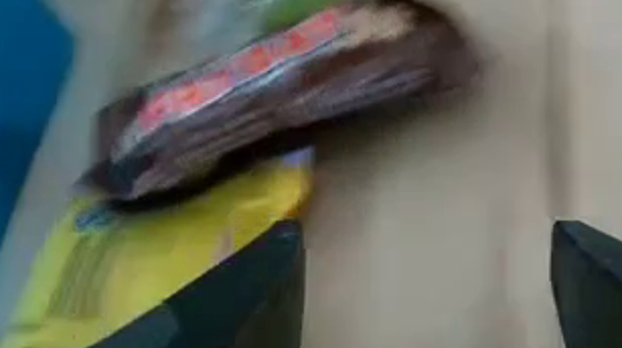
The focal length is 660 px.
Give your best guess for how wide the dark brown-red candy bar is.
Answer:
2.7 centimeters or so.
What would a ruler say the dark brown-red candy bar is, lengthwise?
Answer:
I'd guess 9.2 centimeters.
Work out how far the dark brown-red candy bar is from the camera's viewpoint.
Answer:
The camera is 14.8 centimeters from the dark brown-red candy bar.
